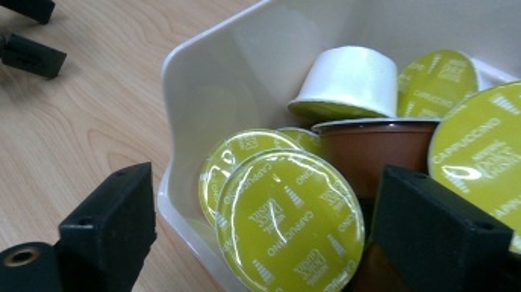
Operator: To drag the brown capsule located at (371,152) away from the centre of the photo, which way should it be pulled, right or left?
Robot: right
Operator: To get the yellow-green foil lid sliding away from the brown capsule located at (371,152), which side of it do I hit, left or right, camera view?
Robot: right
